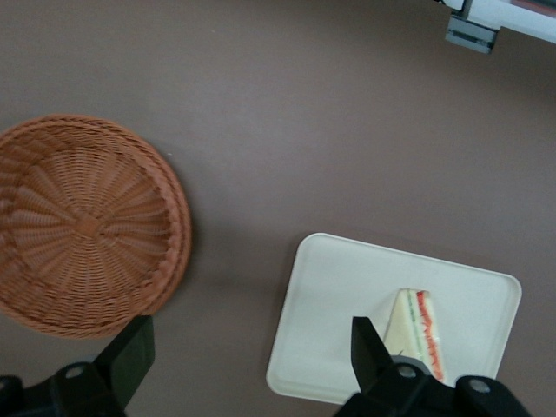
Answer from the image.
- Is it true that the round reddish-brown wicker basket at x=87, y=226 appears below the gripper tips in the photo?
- No.
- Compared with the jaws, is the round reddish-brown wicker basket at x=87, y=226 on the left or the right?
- Pretty sure it's left.
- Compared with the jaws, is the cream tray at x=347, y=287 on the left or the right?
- Pretty sure it's right.
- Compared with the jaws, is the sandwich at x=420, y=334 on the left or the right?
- Pretty sure it's right.
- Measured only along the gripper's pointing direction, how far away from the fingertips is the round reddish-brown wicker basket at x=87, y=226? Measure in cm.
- That'd be 31.1 cm.
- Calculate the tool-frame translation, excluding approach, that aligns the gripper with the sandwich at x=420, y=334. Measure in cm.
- Move the gripper 21.3 cm right and 17.2 cm down.
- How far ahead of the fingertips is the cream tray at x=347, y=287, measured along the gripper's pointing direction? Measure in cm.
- About 34.5 cm.
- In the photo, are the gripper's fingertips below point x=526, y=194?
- Yes.
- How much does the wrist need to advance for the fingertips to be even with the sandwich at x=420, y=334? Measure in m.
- Approx. 0.290 m.
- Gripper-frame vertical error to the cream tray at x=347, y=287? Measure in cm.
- Move the gripper 12.3 cm down.
